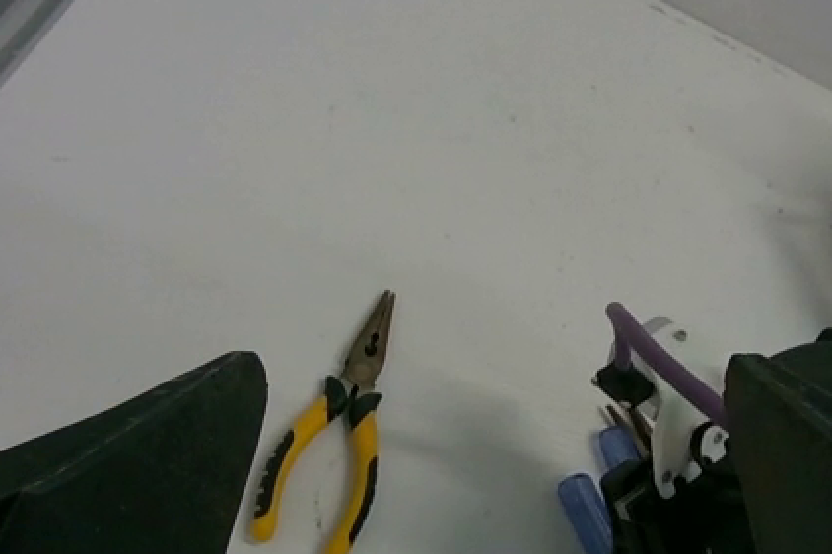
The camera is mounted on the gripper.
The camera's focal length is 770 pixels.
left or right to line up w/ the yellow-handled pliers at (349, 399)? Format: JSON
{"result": "left"}
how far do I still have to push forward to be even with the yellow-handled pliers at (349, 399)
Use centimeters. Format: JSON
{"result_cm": 14.4}
